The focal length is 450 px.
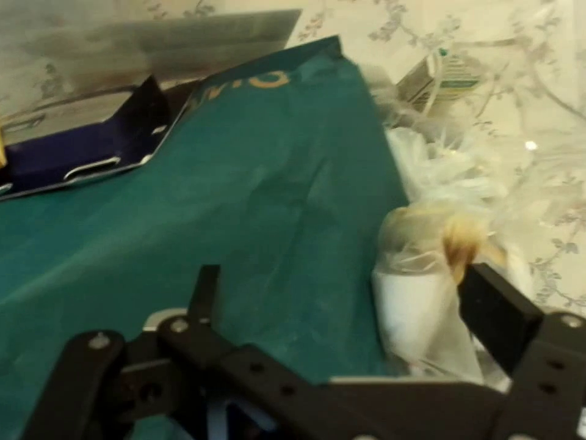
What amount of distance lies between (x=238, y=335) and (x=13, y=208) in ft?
0.457

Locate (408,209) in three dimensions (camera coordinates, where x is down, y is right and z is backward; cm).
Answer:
(-0.5, 6.0, -24.1)

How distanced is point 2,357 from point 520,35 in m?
0.490

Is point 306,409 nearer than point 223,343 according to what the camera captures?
Yes

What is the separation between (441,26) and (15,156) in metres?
0.380

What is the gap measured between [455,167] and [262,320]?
183 mm

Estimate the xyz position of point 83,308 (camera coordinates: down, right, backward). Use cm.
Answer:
(3.4, -8.0, -16.6)

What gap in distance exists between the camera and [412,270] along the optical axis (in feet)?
0.709

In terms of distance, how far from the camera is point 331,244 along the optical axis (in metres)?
0.217

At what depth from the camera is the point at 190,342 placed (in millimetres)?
107

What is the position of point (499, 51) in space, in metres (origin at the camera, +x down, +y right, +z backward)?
(-0.117, 0.142, -0.323)

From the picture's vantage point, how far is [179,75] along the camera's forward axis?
30.6 centimetres

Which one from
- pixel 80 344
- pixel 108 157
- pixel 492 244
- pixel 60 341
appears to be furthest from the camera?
pixel 492 244

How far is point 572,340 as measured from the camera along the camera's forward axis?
113mm

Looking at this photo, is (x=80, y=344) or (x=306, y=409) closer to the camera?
(x=306, y=409)

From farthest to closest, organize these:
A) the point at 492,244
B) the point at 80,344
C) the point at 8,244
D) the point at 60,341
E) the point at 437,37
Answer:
the point at 437,37 > the point at 492,244 > the point at 8,244 > the point at 60,341 > the point at 80,344

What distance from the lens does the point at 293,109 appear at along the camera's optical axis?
8.79 inches

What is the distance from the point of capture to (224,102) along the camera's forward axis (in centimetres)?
23.0

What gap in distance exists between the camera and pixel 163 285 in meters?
0.181

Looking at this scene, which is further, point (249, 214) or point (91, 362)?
point (249, 214)

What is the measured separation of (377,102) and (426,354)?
0.191m

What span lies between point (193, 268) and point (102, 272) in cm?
3.6

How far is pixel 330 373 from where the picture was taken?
0.698 feet
